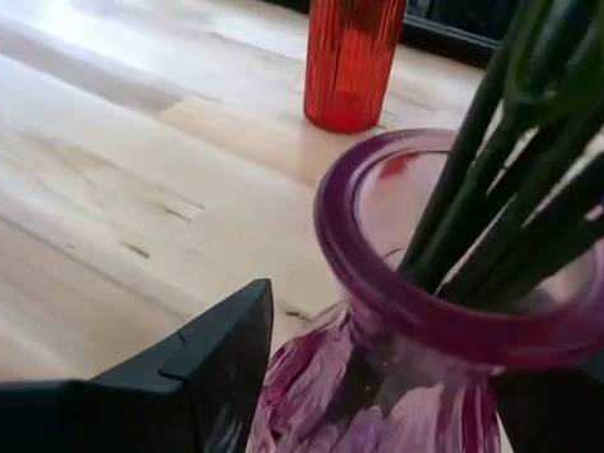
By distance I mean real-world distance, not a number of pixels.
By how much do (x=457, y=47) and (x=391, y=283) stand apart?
34.6 centimetres

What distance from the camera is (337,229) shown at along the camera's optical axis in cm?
7.5

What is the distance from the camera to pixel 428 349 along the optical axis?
6.6 cm

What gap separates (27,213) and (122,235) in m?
0.05

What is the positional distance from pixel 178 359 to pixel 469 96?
30.3 centimetres

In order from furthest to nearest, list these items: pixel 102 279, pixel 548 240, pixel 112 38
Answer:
pixel 112 38, pixel 102 279, pixel 548 240

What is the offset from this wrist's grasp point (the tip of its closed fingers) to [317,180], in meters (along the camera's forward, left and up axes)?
(0.117, 0.010, 0.044)

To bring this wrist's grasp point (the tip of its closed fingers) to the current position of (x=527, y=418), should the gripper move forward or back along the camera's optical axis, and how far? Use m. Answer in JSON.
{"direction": "back", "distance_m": 0.033}

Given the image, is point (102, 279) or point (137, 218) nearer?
point (102, 279)

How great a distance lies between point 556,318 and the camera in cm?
6.5

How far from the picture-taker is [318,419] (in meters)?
0.11

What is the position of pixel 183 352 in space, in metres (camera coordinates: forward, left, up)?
(0.067, 0.019, -0.020)

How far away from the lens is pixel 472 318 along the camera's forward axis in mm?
65

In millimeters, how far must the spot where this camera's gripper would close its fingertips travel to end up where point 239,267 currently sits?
87

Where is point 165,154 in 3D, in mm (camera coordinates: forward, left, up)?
(235, 76, 41)

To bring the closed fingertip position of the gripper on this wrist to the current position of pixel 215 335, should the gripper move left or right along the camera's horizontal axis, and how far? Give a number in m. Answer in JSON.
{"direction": "left", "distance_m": 0.034}

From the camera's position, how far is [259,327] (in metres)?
0.09

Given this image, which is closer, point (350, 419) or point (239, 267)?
point (350, 419)

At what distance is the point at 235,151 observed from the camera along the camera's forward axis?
0.786 feet

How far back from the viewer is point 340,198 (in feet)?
0.27

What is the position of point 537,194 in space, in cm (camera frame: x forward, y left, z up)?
(5.9, -3.6, 0.5)

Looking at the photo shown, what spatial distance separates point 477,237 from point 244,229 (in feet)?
0.46

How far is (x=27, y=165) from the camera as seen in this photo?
0.22 meters

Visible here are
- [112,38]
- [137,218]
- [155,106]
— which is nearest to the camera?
[137,218]

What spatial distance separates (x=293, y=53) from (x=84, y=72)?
0.15 m

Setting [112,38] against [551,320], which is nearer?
[551,320]

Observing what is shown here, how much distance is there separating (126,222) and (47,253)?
34mm
